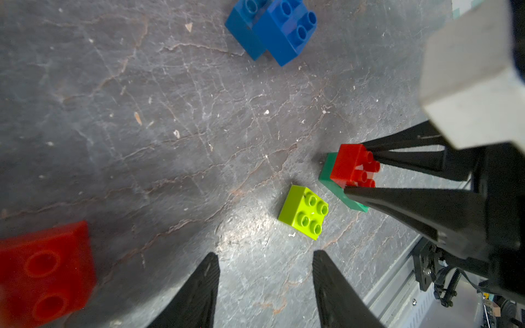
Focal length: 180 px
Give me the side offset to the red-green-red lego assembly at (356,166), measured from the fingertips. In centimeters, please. Close to 7.8 cm right.
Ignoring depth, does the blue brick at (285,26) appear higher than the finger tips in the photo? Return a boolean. True.
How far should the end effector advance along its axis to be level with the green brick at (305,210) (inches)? 2.1 in in the pointing direction.
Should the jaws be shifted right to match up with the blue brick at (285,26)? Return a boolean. True
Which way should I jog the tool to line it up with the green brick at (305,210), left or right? Confirmed: right.
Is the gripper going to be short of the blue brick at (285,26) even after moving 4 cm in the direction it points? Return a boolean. True
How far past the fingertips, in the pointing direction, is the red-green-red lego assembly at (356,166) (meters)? The red-green-red lego assembly at (356,166) is 0.073 m ahead.
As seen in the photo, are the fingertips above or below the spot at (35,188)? The fingertips appear below the spot at (35,188) in the photo.
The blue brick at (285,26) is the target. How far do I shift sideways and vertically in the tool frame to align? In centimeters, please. The in-plane displacement from the gripper axis to the blue brick at (285,26) amounts to 1.3 cm right and 10.6 cm up.
